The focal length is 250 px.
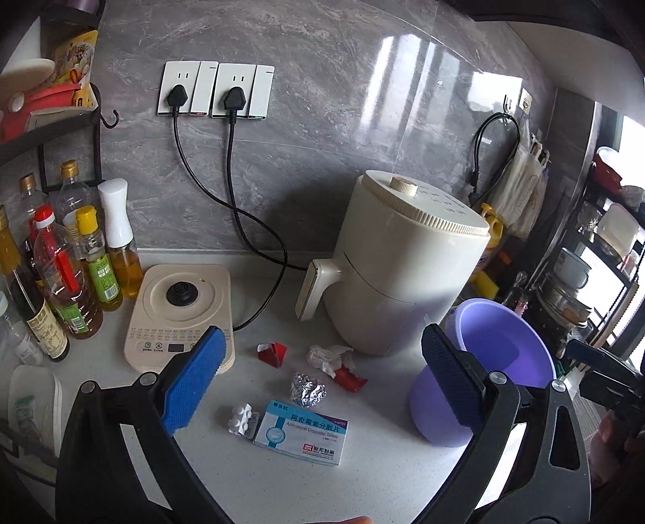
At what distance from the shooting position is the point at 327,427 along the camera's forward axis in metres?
0.254

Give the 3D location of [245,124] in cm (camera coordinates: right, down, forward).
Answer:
(-11.9, -20.9, 33.5)

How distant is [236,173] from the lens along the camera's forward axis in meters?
0.379

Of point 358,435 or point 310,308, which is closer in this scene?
point 358,435

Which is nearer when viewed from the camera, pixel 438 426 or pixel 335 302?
pixel 438 426

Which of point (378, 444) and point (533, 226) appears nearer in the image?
point (378, 444)

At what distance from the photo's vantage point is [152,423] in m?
0.045

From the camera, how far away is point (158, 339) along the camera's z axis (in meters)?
0.285

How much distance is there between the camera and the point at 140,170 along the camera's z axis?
313 millimetres

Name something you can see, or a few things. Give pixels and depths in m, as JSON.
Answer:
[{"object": "medicine box", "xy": [302, 433], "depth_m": 0.242}]

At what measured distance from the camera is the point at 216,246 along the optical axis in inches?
17.53

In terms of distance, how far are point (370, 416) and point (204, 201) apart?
430 millimetres

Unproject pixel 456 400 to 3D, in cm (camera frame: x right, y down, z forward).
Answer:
(5.0, 5.3, 7.1)

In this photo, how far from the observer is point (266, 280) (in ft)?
1.600

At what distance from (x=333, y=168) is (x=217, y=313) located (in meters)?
0.316

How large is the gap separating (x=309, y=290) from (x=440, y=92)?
460 mm

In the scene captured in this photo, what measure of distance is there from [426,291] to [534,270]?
603 millimetres

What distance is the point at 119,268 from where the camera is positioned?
31.7cm
